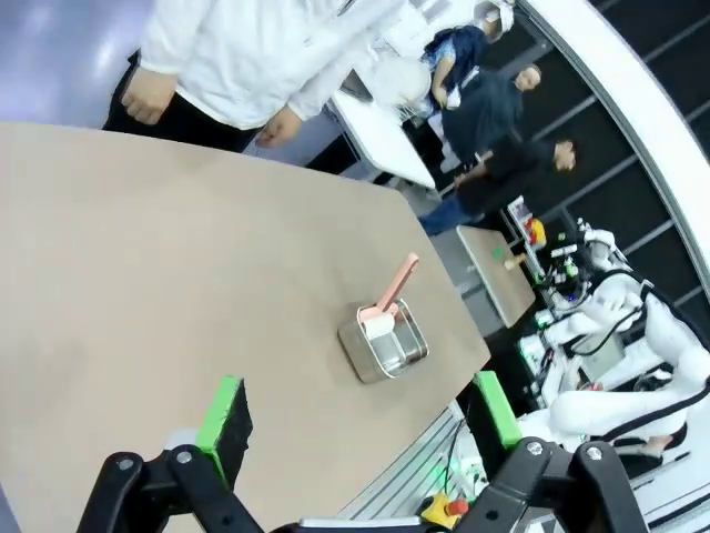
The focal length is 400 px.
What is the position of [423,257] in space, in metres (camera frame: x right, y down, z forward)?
(0.194, -0.044, 1.120)

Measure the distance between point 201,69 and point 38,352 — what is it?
604 mm

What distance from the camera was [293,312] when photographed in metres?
0.595

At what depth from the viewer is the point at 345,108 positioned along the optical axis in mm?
1330

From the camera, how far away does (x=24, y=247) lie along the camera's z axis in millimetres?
315

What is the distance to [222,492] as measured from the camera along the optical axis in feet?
0.274

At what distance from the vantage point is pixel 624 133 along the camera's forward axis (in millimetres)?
3341

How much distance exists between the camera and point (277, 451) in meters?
0.441

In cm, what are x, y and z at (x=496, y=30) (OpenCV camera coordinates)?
(77.0, -131.0, 181.8)

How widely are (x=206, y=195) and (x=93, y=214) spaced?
0.646 feet

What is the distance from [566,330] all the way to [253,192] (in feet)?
5.902

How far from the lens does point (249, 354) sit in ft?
1.603

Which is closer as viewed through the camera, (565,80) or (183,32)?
(183,32)

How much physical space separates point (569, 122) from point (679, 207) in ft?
4.862

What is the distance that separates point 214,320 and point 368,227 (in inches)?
21.09

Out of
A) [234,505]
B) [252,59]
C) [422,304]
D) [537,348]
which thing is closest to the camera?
[234,505]

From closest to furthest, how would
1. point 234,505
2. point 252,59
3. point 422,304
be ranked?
point 234,505 < point 252,59 < point 422,304

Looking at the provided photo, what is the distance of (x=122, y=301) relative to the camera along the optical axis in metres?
0.387

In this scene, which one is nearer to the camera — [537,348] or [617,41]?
[537,348]

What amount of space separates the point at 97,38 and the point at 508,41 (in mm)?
4077

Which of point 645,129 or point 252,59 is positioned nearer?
point 252,59

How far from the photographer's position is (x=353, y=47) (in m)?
0.789

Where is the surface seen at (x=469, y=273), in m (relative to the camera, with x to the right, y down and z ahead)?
(0.625, 0.005, 2.123)
